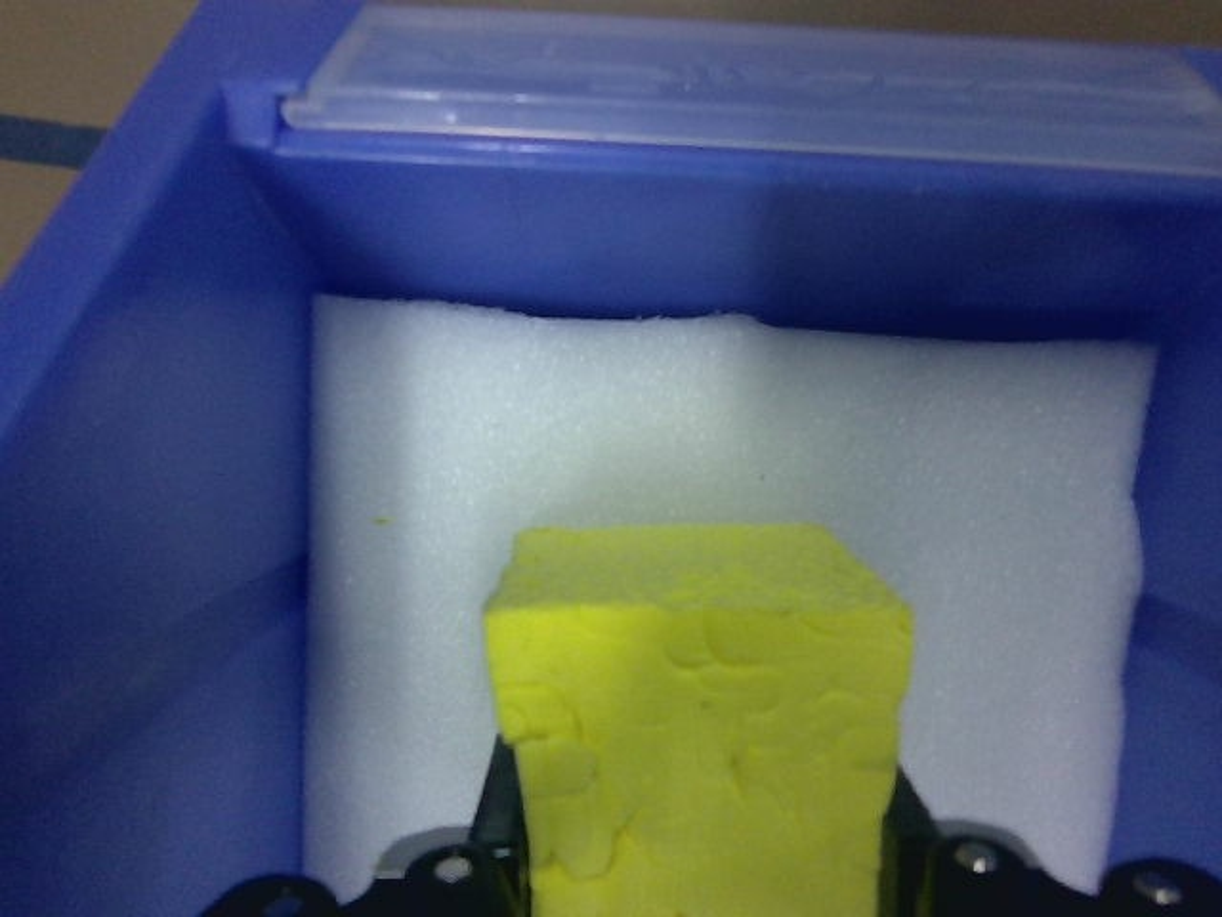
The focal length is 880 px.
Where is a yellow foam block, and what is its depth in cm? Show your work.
Position in the image: (701, 679)
Edge pixels: (499, 721), (896, 721)
Span in pixels = 896 - 499 = 397 px
Actual span ≈ 5.7 cm
Depth = focal length * actual span / span in pixels = 880 * 5.7 / 397 = 12.6 cm
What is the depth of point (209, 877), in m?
0.145
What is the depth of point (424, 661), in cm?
17.8
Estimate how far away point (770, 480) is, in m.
0.183
